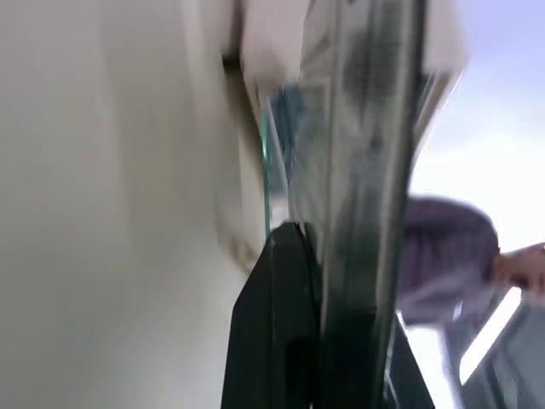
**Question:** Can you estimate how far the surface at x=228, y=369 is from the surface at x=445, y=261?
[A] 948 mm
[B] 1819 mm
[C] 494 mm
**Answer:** A

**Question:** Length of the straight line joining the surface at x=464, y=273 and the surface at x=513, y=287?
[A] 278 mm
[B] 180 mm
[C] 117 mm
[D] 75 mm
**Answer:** C

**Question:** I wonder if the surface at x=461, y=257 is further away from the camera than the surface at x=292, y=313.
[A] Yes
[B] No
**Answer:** A

